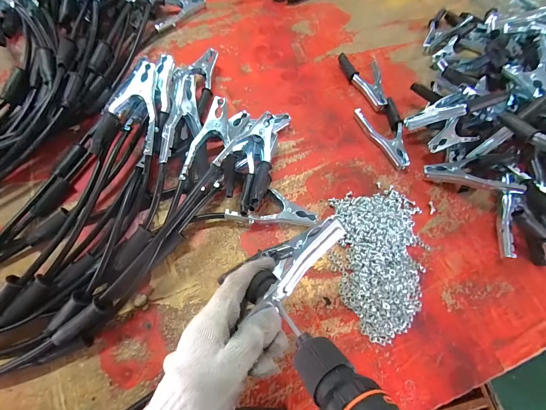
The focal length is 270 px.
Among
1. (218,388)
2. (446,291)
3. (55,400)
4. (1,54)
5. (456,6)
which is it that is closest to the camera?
(218,388)

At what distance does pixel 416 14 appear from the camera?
666mm

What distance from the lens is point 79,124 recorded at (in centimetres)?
47.1

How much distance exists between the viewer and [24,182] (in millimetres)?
422

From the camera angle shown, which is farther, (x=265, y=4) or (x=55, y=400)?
(x=265, y=4)

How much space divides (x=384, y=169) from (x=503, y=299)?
261 mm

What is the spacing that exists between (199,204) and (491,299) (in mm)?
451

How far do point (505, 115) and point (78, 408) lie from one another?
0.728 m

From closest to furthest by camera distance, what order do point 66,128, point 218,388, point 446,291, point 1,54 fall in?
point 218,388 < point 446,291 < point 66,128 < point 1,54

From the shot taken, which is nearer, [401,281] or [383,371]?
[383,371]

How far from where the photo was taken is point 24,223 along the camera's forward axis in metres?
0.383

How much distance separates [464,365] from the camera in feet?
1.179

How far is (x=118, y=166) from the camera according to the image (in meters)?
0.424

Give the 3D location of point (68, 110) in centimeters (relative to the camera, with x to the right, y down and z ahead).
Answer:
(-34.4, -15.9, 45.4)

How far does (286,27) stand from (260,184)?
1.465 ft

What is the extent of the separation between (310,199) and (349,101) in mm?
236

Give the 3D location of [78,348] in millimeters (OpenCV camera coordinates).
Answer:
(-241, 177, 334)

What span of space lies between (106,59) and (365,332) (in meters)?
0.626

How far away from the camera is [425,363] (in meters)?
0.357

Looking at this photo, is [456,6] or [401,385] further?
[456,6]

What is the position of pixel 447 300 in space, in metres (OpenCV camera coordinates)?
(0.254, 0.139, 0.394)

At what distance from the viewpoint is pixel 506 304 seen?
0.398m

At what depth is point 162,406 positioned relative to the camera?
0.190 metres
